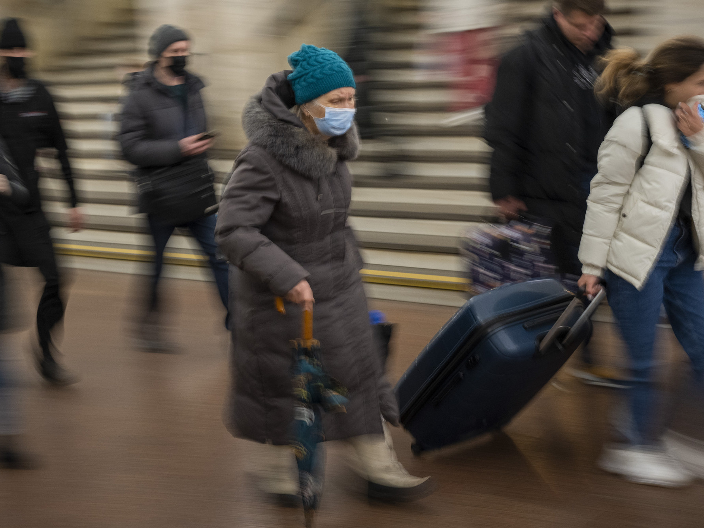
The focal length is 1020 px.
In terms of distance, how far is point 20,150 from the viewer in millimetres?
5594

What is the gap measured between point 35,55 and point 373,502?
13.2 metres

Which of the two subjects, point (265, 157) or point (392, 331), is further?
point (392, 331)

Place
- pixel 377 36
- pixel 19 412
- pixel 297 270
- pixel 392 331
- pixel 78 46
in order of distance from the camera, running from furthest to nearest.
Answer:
pixel 78 46 → pixel 377 36 → pixel 19 412 → pixel 392 331 → pixel 297 270

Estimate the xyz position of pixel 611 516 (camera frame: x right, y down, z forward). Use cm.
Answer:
(92, 89, 366)

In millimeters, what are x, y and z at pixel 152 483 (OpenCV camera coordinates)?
(-817, 901, 4211)

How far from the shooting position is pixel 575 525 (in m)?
3.61

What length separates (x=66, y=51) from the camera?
15.7 metres

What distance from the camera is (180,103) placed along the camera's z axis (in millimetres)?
5945

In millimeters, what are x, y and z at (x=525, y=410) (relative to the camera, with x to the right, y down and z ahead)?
(803, 680, 4785)

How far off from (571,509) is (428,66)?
676cm

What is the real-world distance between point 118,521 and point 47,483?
1.81ft

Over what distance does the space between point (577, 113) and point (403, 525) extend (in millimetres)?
1931

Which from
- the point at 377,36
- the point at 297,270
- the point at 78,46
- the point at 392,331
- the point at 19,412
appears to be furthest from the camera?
the point at 78,46

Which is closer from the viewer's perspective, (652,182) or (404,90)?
(652,182)

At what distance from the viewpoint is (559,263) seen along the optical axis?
4.61 meters

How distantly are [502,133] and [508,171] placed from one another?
0.56ft

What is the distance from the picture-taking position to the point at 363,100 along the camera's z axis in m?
9.03

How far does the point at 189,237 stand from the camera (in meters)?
7.10

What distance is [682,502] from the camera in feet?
12.3

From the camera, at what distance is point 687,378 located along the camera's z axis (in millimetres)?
4685

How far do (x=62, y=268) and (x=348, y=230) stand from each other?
2.40 m

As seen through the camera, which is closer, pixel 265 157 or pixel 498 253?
pixel 265 157
